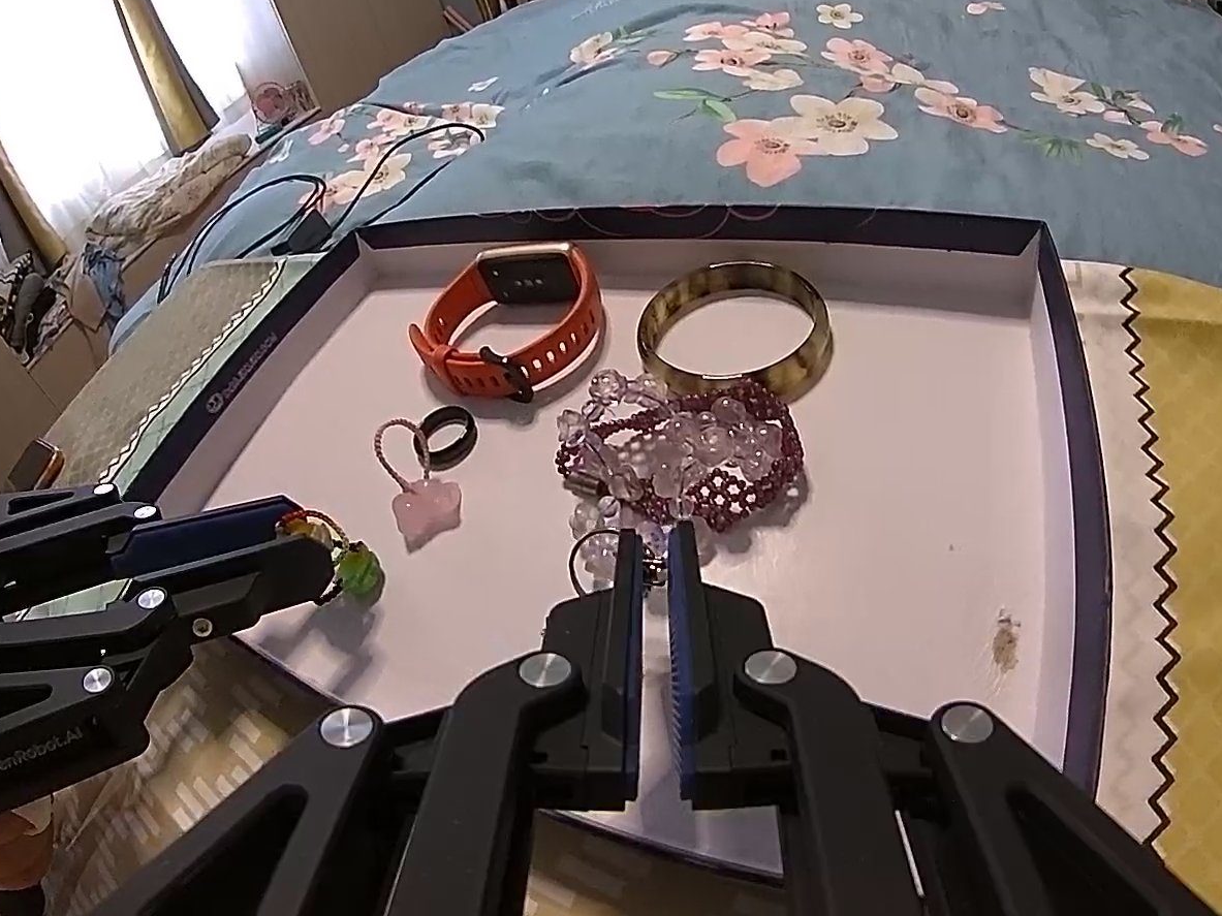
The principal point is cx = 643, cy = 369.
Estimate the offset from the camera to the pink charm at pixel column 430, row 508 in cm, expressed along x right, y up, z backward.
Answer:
-6.6, -3.5, -18.0
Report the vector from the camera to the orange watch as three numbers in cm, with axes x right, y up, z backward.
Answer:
-5.1, 4.5, -23.8
